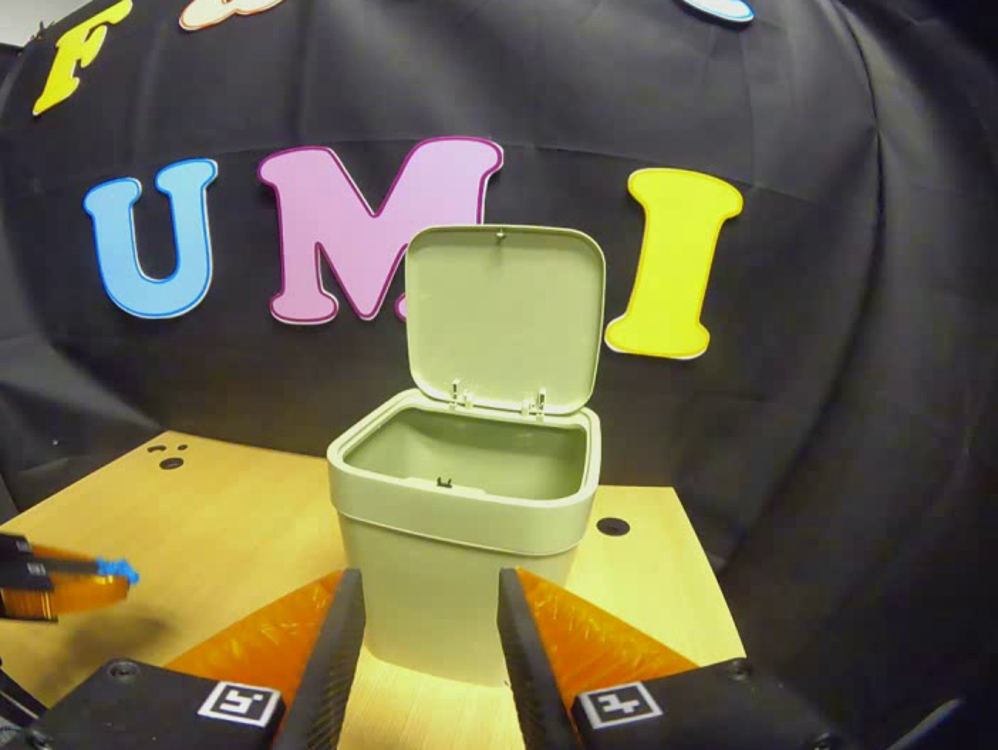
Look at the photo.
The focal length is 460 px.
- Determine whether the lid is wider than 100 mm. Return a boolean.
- true
